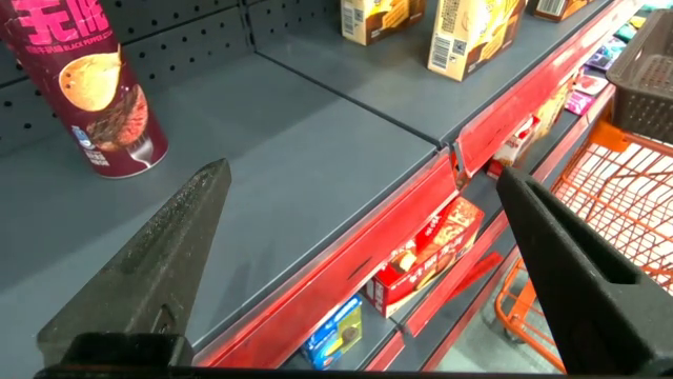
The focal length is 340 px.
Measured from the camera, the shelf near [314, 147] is 293 millimeters away.
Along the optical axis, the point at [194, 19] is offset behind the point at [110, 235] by 110 millimeters.
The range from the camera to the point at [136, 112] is 263 millimeters.
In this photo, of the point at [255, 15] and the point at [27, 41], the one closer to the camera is the point at [27, 41].
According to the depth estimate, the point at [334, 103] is 334 millimeters from the camera.
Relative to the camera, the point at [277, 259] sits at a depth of 223 millimeters.
